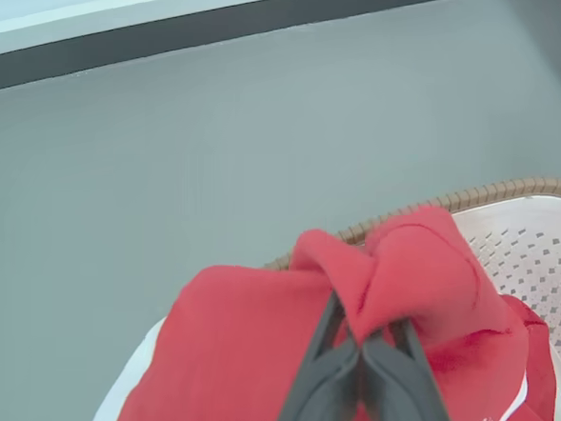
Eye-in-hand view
Q: From where this photo was taken, how far away is the surface at (109, 90)? Answer in mm. Just the number.
A: 518
Q: How far does the camera sit from the surface at (88, 243)? Answer in mm. Just the number.
A: 429
Q: Estimate depth: the surface at (269, 52). Answer in mm. Just the number.
A: 533
